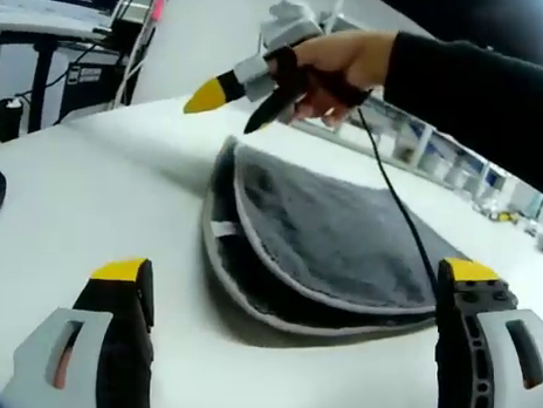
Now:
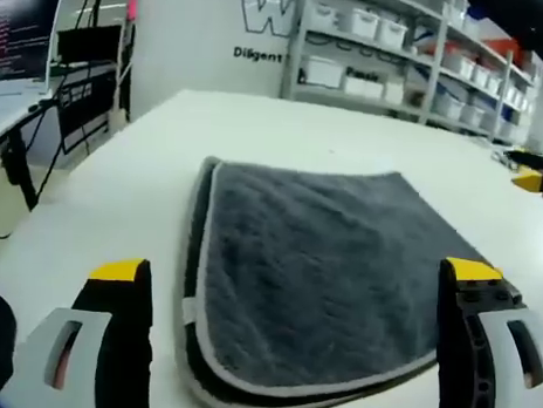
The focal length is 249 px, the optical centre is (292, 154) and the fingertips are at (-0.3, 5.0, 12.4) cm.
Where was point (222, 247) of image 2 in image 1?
[249, 195]
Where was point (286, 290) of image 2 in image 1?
[306, 233]
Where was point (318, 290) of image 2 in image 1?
[332, 241]
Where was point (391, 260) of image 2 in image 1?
[392, 240]
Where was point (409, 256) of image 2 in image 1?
[407, 242]
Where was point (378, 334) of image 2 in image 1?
[389, 282]
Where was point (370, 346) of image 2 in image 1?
[384, 288]
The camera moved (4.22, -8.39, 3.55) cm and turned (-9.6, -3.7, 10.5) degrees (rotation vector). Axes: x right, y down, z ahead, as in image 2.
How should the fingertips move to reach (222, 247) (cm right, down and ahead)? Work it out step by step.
In image 1: (249, 195)
Lens distortion: too large to triangulate
Estimated depth: about 21.9 cm
Right of the camera: about -6.6 cm
Down from the camera: about 8.9 cm
Offset = (right, down, depth) - fingertips = (-6.6, 8.9, 21.9) - (-0.3, 5.0, 12.4) = (-6.3, 3.9, 9.5) cm
Is that point where the fingertips would close? no
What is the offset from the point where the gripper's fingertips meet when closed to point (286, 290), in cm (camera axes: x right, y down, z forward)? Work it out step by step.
In image 1: (306, 233)
Lens distortion: too large to triangulate
Estimated depth: about 18.5 cm
Right of the camera: about -0.5 cm
Down from the camera: about 11.3 cm
Offset = (right, down, depth) - fingertips = (-0.5, 11.3, 18.5) - (-0.3, 5.0, 12.4) = (-0.2, 6.3, 6.1) cm
Is that point where the fingertips would close? no
